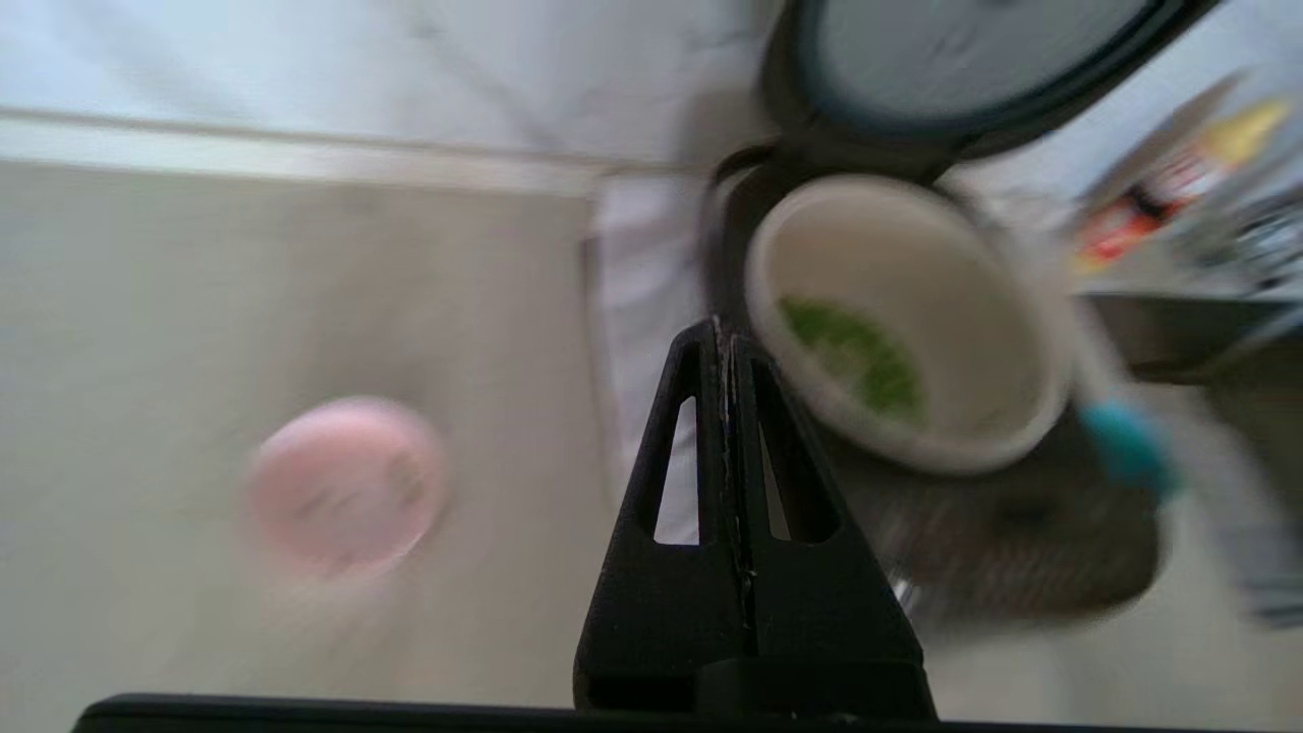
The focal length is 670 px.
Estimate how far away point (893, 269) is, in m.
0.599
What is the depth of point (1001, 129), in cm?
51.8
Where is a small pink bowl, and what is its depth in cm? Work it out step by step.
Location: (346, 480)
Edges: (342, 399), (354, 570)
Apparent size = √((354 − 342)² + (570 − 399)²) = 171 px
Physical size ≈ 11.9 cm
Distance = focal length × physical size / apparent size = 670 × 11.9 / 171 = 46.6 cm
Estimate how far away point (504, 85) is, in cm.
60.3
